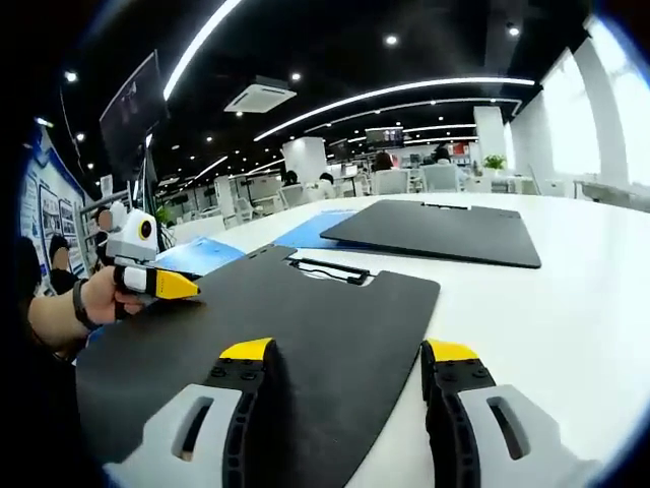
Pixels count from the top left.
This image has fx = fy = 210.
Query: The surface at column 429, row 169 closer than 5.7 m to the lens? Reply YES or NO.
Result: YES
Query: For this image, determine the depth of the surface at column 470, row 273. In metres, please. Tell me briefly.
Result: Looking through the camera, the surface at column 470, row 273 is about 0.20 m away.
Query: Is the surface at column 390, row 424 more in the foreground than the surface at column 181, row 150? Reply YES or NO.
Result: YES
